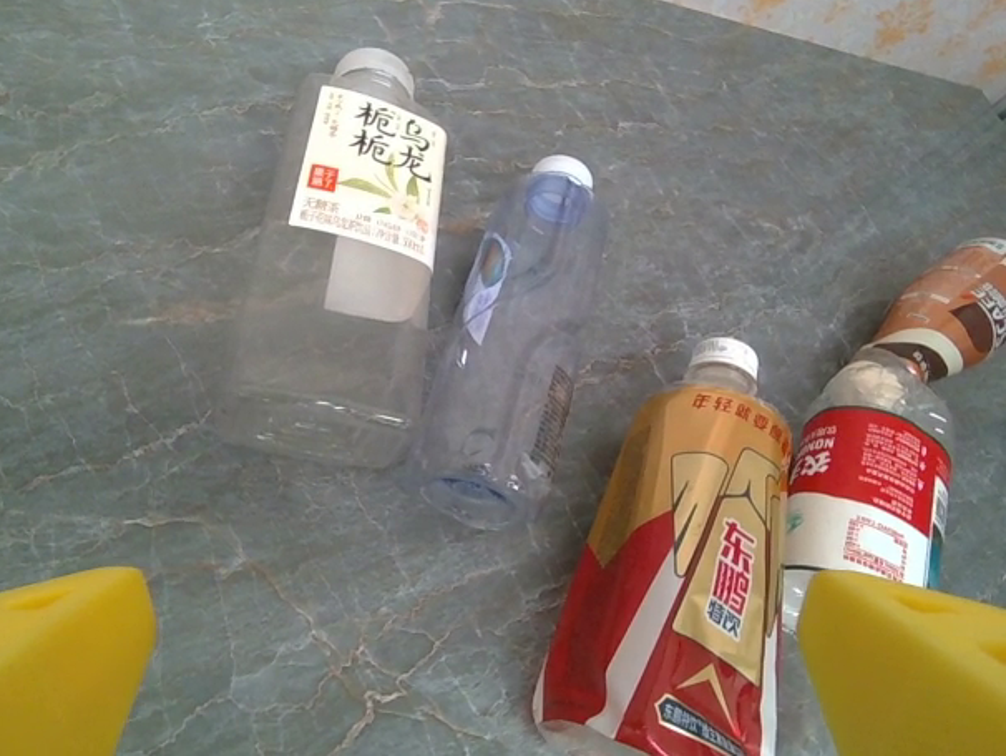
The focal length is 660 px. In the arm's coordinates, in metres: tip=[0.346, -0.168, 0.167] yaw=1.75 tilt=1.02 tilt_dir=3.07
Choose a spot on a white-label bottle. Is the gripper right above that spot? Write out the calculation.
White-label bottle: at (351, 274)
Spot straight below the gripper: (309, 675)
Error right in the image ≈ -0.007 m, ignoring height (the point only appears right of the landing spot because of the viewpoint)
Error up in the image ≈ 0.127 m
Image right, in the arm's axes = (cos(yaw), sin(yaw)) = (cos(1.75), sin(1.75)) = (-0.178, 0.984)
Image up, in the arm's axes = (-sin(yaw), cos(yaw)) = (-0.984, -0.178)
Move = error right * image right + error up * image up = -0.007 * (-0.178, 0.984) + 0.127 * (-0.984, -0.178) = (-0.124, -0.029) m
Goal = tip + move = (0.346, -0.168) + (-0.124, -0.029) = (0.222, -0.197) m
Distance to move = sqrt((-0.124)^2 + (-0.029)^2) = 0.127 m
Lined up (within 0.02 m)? 0.127 >= 0.02, so no
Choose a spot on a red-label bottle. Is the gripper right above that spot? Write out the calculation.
Red-label bottle: at (865, 499)
Spot straight below the gripper: (309, 675)
Error right in the image ≈ 0.211 m
Error up in the image ≈ 0.065 m
Image right, in the arm's axes = (cos(yaw), sin(yaw)) = (cos(1.75), sin(1.75)) = (-0.178, 0.984)
Image up, in the arm's axes = (-sin(yaw), cos(yaw)) = (-0.984, -0.178)
Move = error right * image right + error up * image up = 0.211 * (-0.178, 0.984) + 0.065 * (-0.984, -0.178) = (-0.102, 0.196) m
Goal = tip + move = (0.346, -0.168) + (-0.102, 0.196) = (0.244, 0.028) m
Distance to move = sqrt((-0.102)^2 + 0.196^2) = 0.221 m
Lined up (within 0.02 m)? 0.221 >= 0.02, so no
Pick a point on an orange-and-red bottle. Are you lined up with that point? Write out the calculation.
Orange-and-red bottle: at (691, 574)
Spot straight below the gripper: (309, 675)
Error right in the image ≈ 0.110 m
Error up in the image ≈ 0.028 m
Image right, in the arm's axes = (cos(yaw), sin(yaw)) = (cos(1.75), sin(1.75)) = (-0.178, 0.984)
Image up, in the arm's axes = (-sin(yaw), cos(yaw)) = (-0.984, -0.178)
Move = error right * image right + error up * image up = 0.110 * (-0.178, 0.984) + 0.028 * (-0.984, -0.178) = (-0.047, 0.103) m
Goal = tip + move = (0.346, -0.168) + (-0.047, 0.103) = (0.299, -0.065) m
Distance to move = sqrt((-0.047)^2 + 0.103^2) = 0.113 m
Lined up (within 0.02 m)? 0.113 >= 0.02, so no
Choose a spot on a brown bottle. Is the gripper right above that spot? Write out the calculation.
Brown bottle: at (957, 299)
Spot straight below the gripper: (309, 675)
Error right in the image ≈ 0.329 m
Error up in the image ≈ 0.193 m
Image right, in the arm's axes = (cos(yaw), sin(yaw)) = (cos(1.75), sin(1.75)) = (-0.178, 0.984)
Image up, in the arm's axes = (-sin(yaw), cos(yaw)) = (-0.984, -0.178)
Move = error right * image right + error up * image up = 0.329 * (-0.178, 0.984) + 0.193 * (-0.984, -0.178) = (-0.248, 0.289) m
Goal = tip + move = (0.346, -0.168) + (-0.248, 0.289) = (0.098, 0.121) m
Distance to move = sqrt((-0.248)^2 + 0.289^2) = 0.381 m
Lined up (within 0.02 m)? 0.381 >= 0.02, so no
